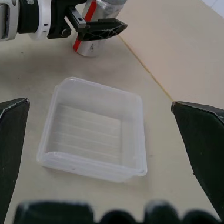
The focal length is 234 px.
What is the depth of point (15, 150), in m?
0.08
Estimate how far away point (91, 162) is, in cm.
23.7
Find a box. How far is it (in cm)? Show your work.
Pixel: (93, 131)
Endpoints: (46, 118), (144, 142)
Size in the image = √((144 - 46)² + (142 - 118)²) = 101 px
True size ≈ 12.0 cm
Depth = focal length · true size / size in the image = 234 · 12.0 / 101 = 27.8 cm
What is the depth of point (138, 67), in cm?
40.7
